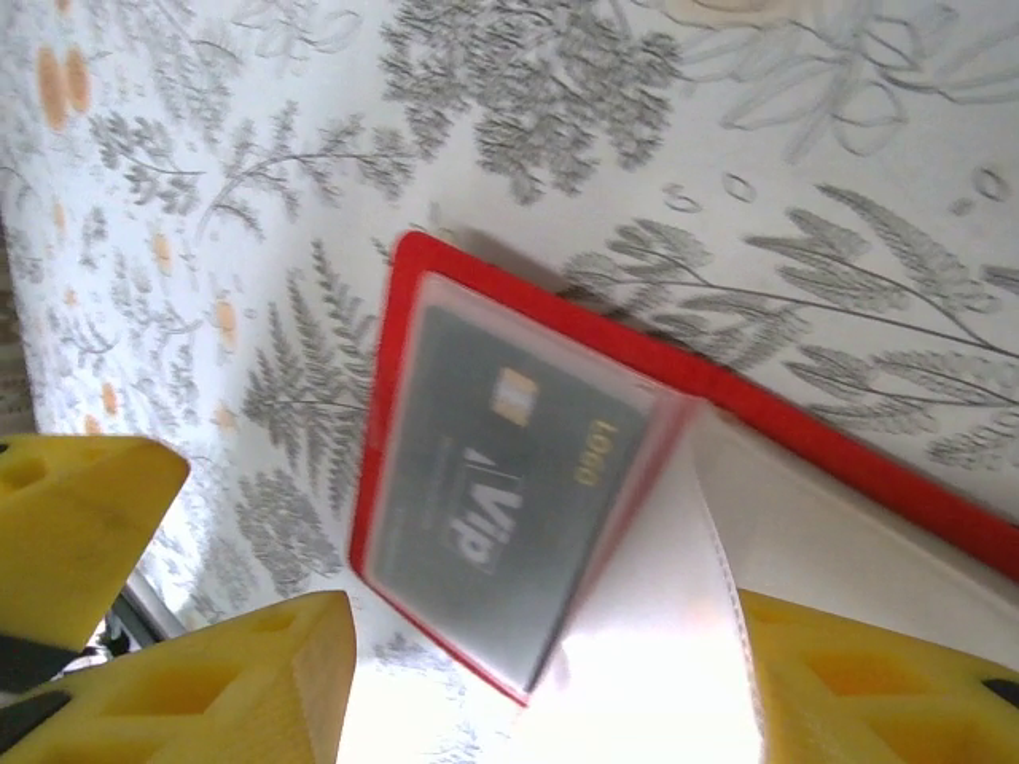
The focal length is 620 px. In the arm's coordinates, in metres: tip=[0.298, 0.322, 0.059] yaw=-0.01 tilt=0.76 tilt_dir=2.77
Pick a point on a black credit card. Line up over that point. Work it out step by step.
Black credit card: pixel (515, 454)
Spot straight below the gripper: (651, 533)
Gap right in the image ≈ -0.030 m
Gap up in the image ≈ 0.012 m
Image right, in the arm's axes = (cos(yaw), sin(yaw)) = (cos(-0.01), sin(-0.01)) = (1.000, -0.010)
Image up, in the arm's axes = (-sin(yaw), cos(yaw)) = (0.010, 1.000)
Move = gap right · image right + gap up · image up = -0.030 · (1.000, -0.010) + 0.012 · (0.010, 1.000) = (-0.030, 0.012) m
Target = tip + move = (0.298, 0.322) + (-0.030, 0.012) = (0.268, 0.334) m
Length of the move = √((-0.030)² + 0.012²) = 0.032 m
Lined up before moving (within 0.02 m)? 0.032 ≥ 0.02, so no
